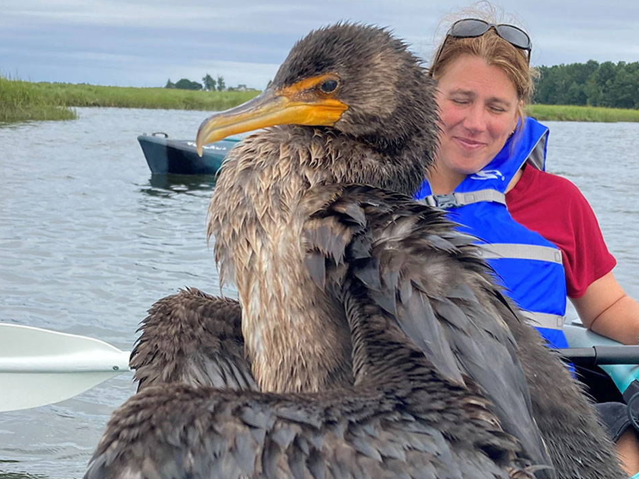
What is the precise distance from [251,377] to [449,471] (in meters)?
0.74

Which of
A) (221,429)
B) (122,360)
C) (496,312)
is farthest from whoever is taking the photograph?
(122,360)

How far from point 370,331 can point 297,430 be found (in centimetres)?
33

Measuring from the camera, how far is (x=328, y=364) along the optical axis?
1.97 metres

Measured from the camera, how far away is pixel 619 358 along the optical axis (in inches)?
123

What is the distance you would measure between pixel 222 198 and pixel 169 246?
7.39 m

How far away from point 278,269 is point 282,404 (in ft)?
1.37

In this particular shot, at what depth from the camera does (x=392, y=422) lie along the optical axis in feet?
5.40

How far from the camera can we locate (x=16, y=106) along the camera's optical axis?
23.3 metres

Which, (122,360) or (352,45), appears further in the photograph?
(122,360)

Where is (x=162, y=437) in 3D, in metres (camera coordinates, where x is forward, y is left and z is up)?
(1.59, 0.29, -0.37)

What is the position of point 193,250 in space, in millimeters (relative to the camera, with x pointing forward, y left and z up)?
(9324, 1388, -118)

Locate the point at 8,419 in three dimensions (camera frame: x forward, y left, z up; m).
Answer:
(5.00, 1.82, -1.05)

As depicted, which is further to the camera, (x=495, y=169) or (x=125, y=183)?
(x=125, y=183)

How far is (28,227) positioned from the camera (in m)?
9.85

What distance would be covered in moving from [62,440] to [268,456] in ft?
11.3

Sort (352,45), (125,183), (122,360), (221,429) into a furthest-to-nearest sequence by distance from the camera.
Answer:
1. (125,183)
2. (122,360)
3. (352,45)
4. (221,429)

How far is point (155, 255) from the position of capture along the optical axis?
8932 mm

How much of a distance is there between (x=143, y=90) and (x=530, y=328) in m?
51.5

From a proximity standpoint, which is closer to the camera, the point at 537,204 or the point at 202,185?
the point at 537,204

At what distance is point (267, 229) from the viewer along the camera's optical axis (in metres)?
2.03

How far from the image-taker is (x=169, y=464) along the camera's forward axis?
158 centimetres

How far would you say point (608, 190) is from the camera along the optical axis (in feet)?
51.4
